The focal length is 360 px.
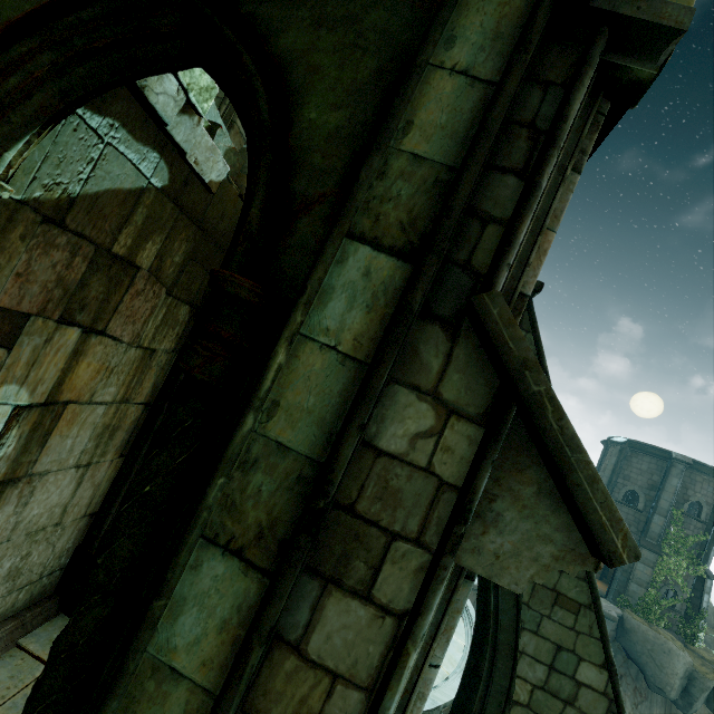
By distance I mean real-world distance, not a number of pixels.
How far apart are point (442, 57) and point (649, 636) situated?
27206 mm

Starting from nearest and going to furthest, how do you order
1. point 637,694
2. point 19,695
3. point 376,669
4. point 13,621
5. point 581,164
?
point 376,669 < point 581,164 < point 19,695 < point 13,621 < point 637,694

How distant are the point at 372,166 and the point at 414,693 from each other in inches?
91.8

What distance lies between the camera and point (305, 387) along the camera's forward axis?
1562mm

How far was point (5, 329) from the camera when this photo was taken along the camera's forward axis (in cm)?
332

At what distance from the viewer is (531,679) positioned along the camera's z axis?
4.78 meters

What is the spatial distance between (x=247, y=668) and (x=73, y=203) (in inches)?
160

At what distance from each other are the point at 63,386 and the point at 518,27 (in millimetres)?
5210

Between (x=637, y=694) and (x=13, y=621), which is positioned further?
(x=637, y=694)

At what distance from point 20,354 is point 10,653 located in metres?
4.16

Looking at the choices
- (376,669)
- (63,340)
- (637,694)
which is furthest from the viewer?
(637,694)

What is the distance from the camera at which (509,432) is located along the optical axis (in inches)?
59.2

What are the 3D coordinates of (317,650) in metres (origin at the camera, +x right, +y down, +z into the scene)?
(-0.16, 1.20, 1.46)

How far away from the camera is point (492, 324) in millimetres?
1514

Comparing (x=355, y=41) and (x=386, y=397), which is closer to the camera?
(x=386, y=397)

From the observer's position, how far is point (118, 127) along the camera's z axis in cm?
353

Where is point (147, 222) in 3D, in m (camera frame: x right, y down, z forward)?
(-2.52, -1.62, 4.29)

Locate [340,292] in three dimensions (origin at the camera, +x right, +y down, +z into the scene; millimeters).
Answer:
(-73, -289, 1607)

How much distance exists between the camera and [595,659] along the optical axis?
4746mm

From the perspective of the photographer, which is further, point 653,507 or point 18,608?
point 653,507

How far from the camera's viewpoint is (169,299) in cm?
517

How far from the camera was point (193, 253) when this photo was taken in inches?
207

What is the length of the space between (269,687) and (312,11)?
3.22 metres
